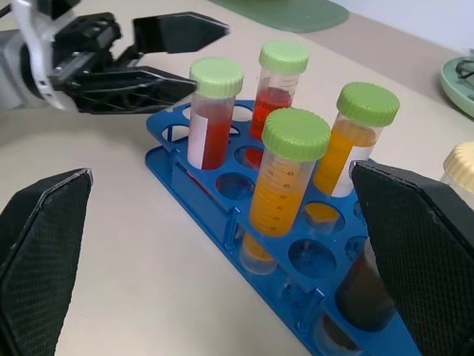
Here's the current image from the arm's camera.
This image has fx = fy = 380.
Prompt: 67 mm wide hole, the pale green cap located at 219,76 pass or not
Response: yes

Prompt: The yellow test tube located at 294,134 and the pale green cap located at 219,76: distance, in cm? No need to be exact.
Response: I'd say 7 cm.

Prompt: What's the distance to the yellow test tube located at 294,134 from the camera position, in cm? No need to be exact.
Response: I'd say 19 cm.

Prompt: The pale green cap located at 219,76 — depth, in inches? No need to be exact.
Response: It's roughly 9 in from the lens.

